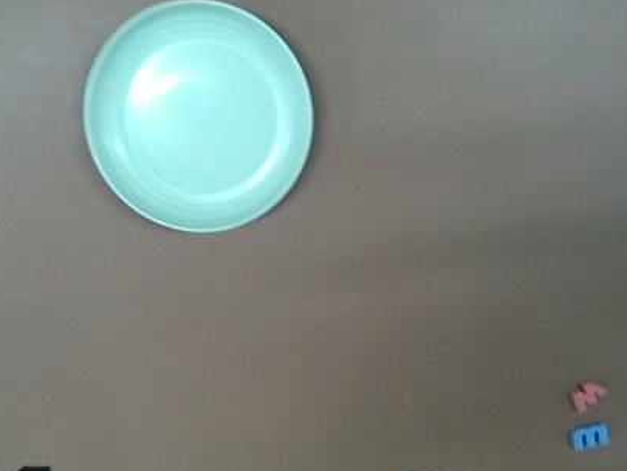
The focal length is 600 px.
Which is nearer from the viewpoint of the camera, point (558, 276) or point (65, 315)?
point (65, 315)

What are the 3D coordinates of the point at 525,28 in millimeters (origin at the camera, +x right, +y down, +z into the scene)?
(189, -185, 565)

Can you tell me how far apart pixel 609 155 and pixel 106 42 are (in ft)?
1.579

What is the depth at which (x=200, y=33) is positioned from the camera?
530 mm

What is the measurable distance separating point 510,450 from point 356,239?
0.990 feet

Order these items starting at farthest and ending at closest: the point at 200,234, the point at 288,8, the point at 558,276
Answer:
the point at 558,276, the point at 200,234, the point at 288,8

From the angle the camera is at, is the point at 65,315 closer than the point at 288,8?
No

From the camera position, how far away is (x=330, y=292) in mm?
605

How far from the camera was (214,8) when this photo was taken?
1.684 feet

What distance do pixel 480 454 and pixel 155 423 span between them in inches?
14.18

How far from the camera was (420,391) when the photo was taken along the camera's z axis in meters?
0.640

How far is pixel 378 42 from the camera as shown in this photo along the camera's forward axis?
1.821ft

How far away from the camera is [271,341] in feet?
2.010

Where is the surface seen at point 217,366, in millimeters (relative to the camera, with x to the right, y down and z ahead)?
(-100, 137, 614)

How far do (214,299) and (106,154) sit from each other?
0.573ft

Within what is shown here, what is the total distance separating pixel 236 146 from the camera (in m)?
0.557

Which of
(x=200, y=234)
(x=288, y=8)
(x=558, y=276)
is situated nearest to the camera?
(x=288, y=8)

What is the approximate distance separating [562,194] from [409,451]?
12.35 inches

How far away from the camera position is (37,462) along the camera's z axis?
62.3 centimetres

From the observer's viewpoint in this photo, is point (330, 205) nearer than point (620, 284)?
Yes

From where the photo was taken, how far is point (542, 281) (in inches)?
24.55

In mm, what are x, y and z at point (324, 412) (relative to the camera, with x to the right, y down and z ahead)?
(11, 191, 637)

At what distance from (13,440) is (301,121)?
45.6 centimetres
